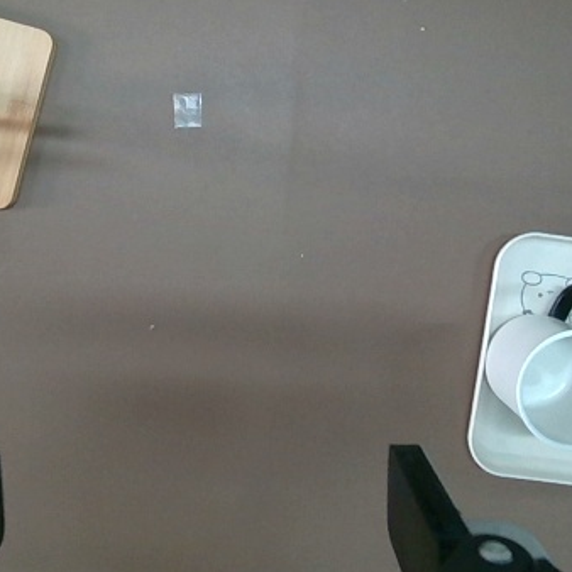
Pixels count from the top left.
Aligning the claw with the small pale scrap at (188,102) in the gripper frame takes 4 centimeters to the left and 12 centimeters up.
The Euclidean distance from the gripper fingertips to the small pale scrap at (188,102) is 44 centimeters.
